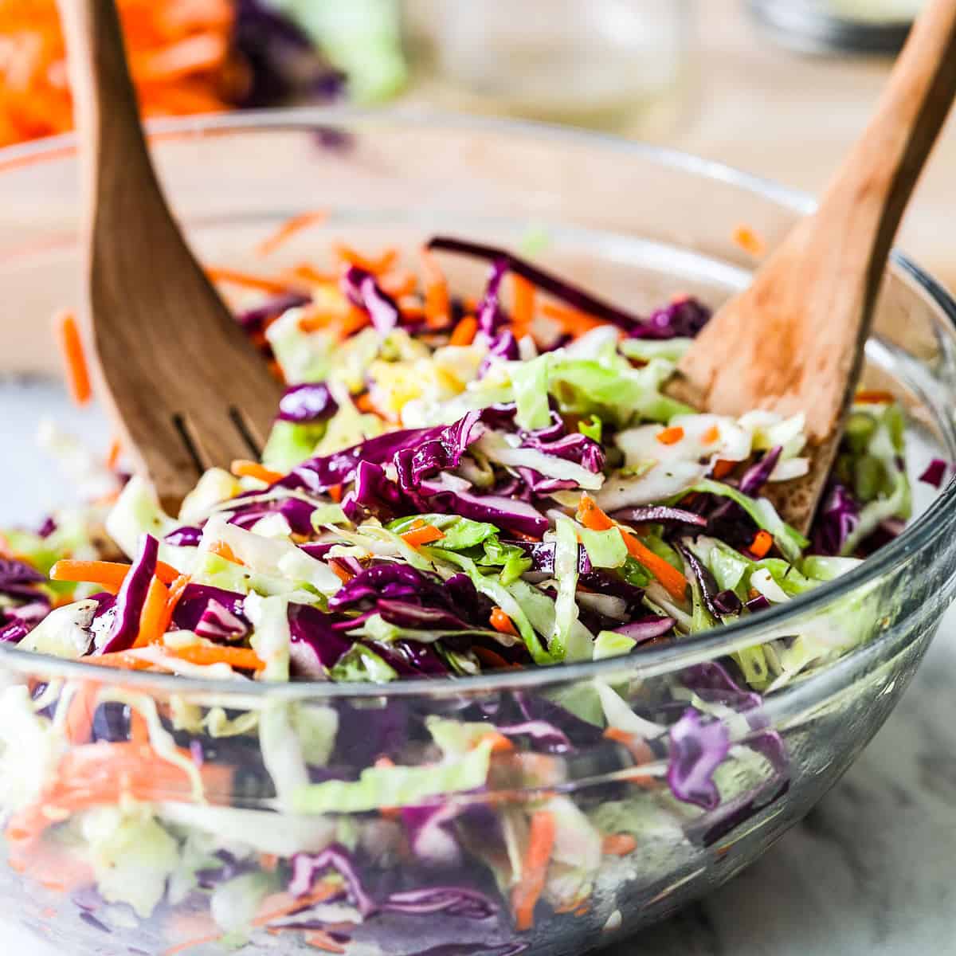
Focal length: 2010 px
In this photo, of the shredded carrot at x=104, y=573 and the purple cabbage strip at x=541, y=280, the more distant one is the purple cabbage strip.
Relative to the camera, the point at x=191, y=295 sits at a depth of 0.561 m.
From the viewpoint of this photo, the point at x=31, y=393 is 0.685 m away.
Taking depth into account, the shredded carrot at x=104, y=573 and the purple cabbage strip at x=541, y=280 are 0.190 m apart.
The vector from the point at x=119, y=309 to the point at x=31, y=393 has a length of 0.145 m.
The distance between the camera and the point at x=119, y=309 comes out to 0.551 m.
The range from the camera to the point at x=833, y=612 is 0.395 m.
